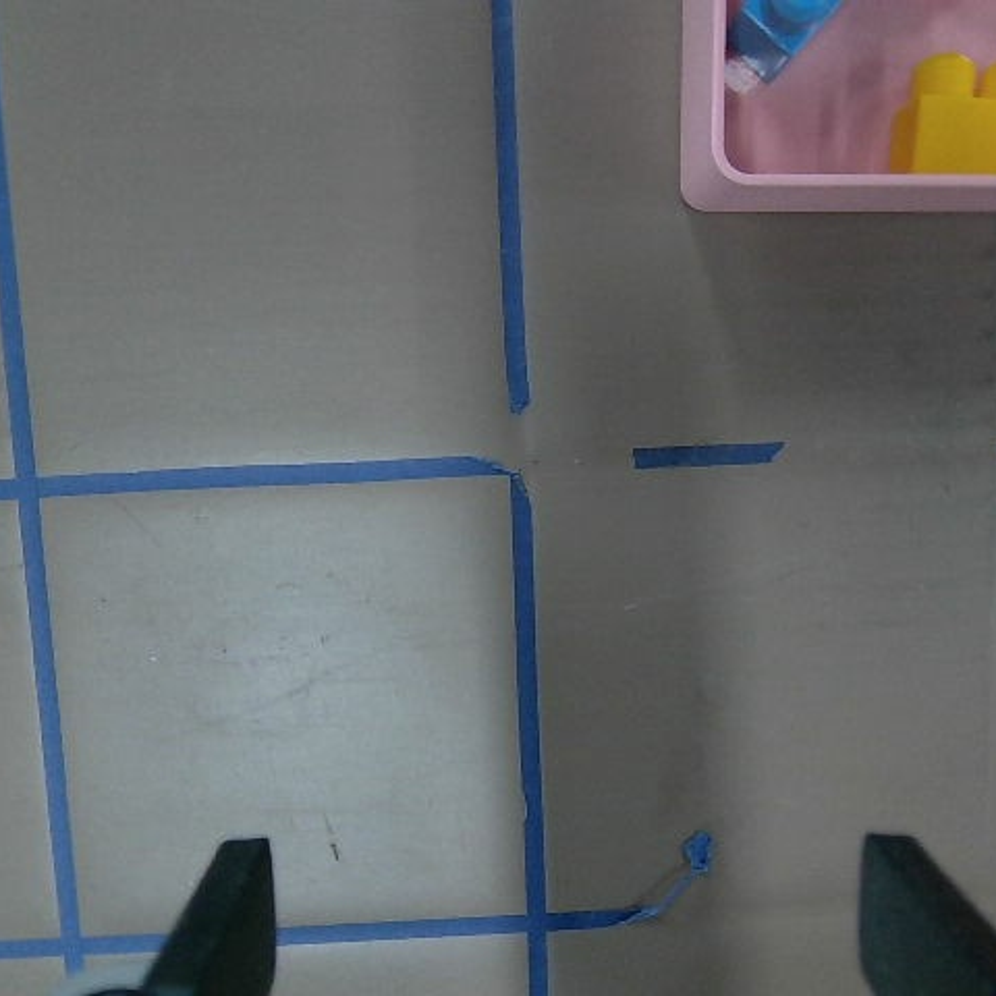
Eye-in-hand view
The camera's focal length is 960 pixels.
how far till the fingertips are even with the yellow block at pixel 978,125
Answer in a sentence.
Depth-wise, along the approach, the yellow block at pixel 978,125 lies in front of the fingers by 29.2 cm.

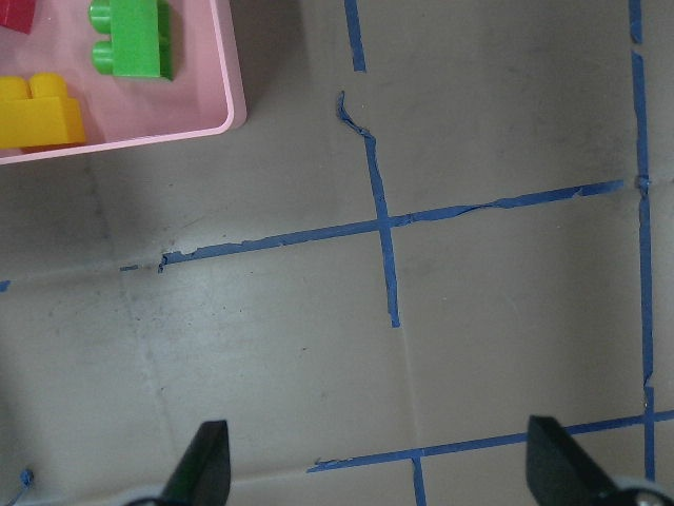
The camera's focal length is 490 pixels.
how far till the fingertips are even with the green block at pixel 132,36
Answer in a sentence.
Depth-wise, along the approach, the green block at pixel 132,36 lies in front of the fingers by 25.1 cm.

